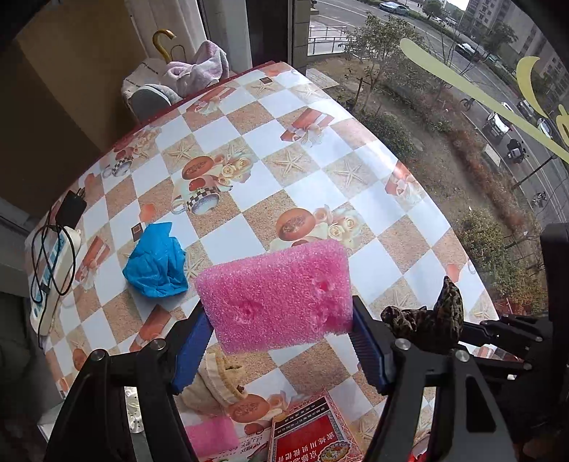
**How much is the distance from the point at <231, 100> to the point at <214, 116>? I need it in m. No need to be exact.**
0.05 m

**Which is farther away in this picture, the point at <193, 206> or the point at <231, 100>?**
the point at <231, 100>

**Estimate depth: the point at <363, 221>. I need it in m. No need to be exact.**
0.29 m

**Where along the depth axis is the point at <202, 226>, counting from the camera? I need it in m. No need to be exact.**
0.29 m

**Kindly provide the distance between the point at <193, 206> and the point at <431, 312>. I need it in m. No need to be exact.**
0.31 m

